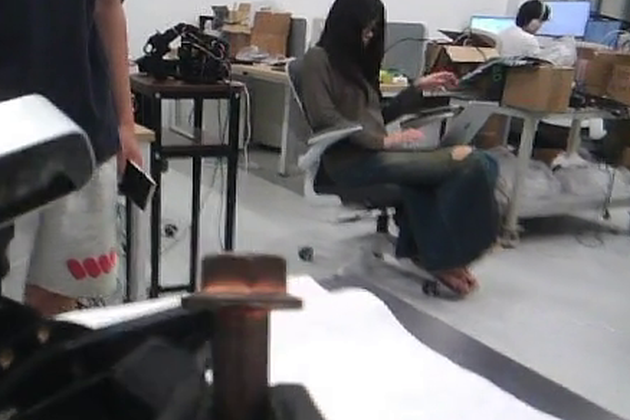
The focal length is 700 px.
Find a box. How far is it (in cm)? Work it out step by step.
Pixel: (542, 88)
Edges: (535, 110), (541, 67)
Size in pixels = sqrt((541 - 535)^2 + (110 - 67)^2) = 43 px
Actual size: about 19.9 cm
Depth = focal length * actual size / size in pixels = 700 * 19.9 / 43 = 324.0 cm
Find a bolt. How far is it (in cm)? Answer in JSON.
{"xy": [245, 286], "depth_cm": 11.2}
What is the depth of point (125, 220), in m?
2.108
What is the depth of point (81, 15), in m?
1.167
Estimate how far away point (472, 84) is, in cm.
356.1
